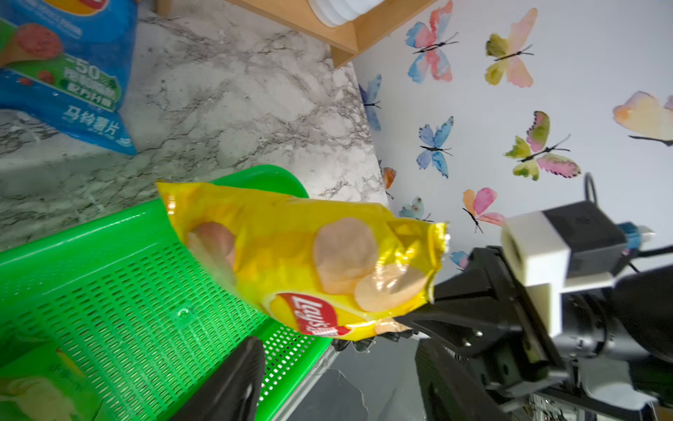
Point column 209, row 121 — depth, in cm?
35.0 cm
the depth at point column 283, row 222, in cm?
13.7 cm
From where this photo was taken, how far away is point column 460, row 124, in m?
0.577 m
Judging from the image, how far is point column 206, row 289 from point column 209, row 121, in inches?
9.0 in
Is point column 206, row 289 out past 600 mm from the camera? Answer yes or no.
no
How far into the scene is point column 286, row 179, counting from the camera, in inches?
12.9 in
